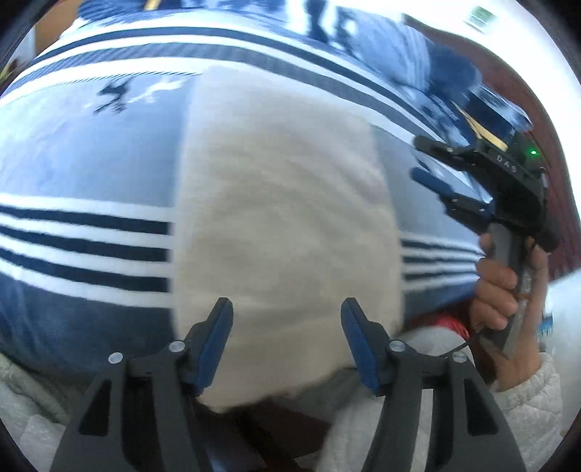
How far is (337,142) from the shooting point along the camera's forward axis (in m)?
0.307

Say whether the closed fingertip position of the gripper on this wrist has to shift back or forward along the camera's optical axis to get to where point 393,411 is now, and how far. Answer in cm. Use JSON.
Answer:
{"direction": "back", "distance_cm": 8.7}

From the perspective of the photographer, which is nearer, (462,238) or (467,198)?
(467,198)

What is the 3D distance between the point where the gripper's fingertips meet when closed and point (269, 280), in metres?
0.063

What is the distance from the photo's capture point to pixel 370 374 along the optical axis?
68mm

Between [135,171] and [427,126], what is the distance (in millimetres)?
842

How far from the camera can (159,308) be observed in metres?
0.150

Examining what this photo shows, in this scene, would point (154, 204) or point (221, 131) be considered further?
point (221, 131)

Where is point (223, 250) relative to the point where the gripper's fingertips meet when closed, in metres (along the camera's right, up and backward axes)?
(-0.054, 0.028, -0.052)

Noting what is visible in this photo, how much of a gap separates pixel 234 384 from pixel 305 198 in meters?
0.197

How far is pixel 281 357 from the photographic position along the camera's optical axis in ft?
0.566

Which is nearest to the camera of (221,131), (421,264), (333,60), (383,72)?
(221,131)

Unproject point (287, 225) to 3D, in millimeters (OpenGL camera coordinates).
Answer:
(-1, 17, -218)

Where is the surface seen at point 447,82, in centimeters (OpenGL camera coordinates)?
(60.6, 61.2, -51.4)

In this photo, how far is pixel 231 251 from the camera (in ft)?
0.608

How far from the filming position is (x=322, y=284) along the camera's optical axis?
0.210 metres

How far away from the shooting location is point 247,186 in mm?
215

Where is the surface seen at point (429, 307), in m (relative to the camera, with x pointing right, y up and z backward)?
(0.204, -0.093, -0.266)

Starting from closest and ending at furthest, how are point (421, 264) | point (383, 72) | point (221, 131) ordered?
point (221, 131), point (421, 264), point (383, 72)

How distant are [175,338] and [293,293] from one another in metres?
0.109

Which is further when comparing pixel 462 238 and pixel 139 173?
pixel 462 238

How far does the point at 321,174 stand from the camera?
266 millimetres

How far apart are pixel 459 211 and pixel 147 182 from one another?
0.328 m

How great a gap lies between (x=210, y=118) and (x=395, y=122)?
1.475ft

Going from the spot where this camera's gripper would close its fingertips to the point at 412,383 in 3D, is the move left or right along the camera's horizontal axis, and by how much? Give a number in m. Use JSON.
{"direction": "right", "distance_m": 0.039}

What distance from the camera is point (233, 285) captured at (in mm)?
178

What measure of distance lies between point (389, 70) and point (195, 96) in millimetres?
768
